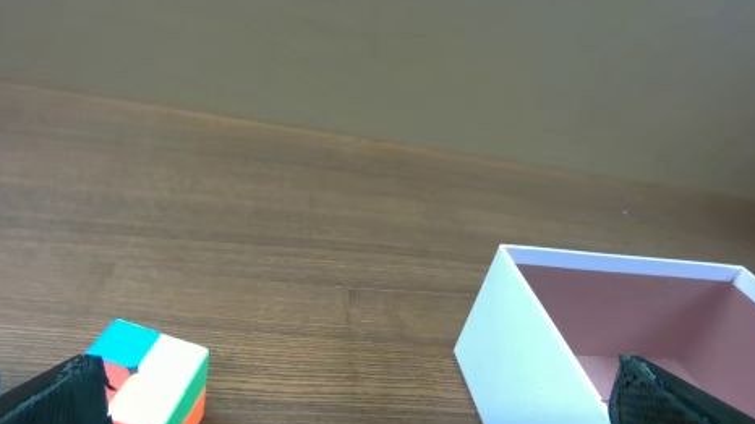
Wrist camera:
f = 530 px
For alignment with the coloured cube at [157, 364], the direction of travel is left.
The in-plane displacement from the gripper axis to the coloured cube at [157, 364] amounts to 91 mm left and 100 mm down.
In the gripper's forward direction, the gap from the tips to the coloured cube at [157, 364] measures 107 mm.
